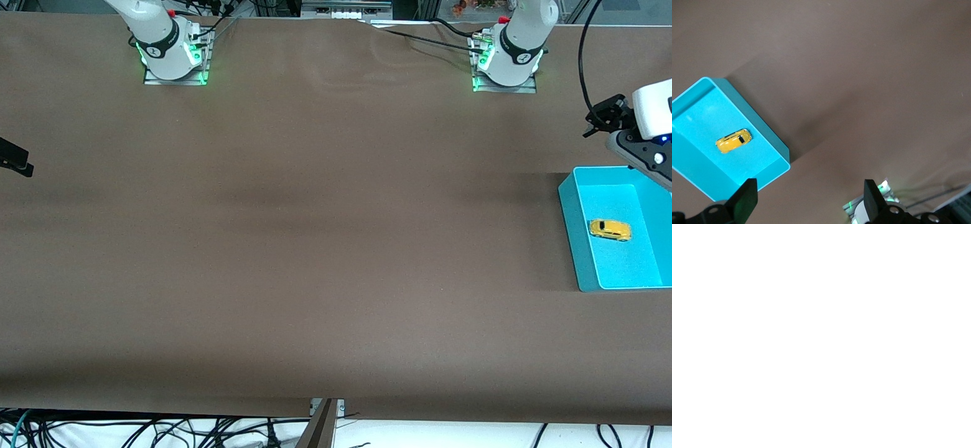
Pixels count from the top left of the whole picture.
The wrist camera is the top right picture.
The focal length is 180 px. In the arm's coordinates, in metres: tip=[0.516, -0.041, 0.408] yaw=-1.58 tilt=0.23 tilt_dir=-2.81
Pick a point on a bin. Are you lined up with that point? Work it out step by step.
Bin: at (773, 136)
Where the gripper would land: (808, 94)
Gap right in the image: about -0.113 m
Gap up in the image: about -0.117 m
Image right, in the arm's axes = (cos(yaw), sin(yaw)) = (cos(-1.58), sin(-1.58)) = (-0.009, -1.000)
Image up, in the arm's axes = (-sin(yaw), cos(yaw)) = (1.000, -0.009)
Move = gap right * image right + gap up * image up = -0.113 * (-0.009, -1.000) + (-0.117) * (1.000, -0.009) = (-0.116, 0.114) m
Goal = tip + move = (0.516, -0.041) + (-0.116, 0.114) = (0.400, 0.073) m
Length of the move = sqrt((-0.116)^2 + 0.114^2) = 0.163 m
Lined up (within 0.02 m)? 0.163 >= 0.02, so no
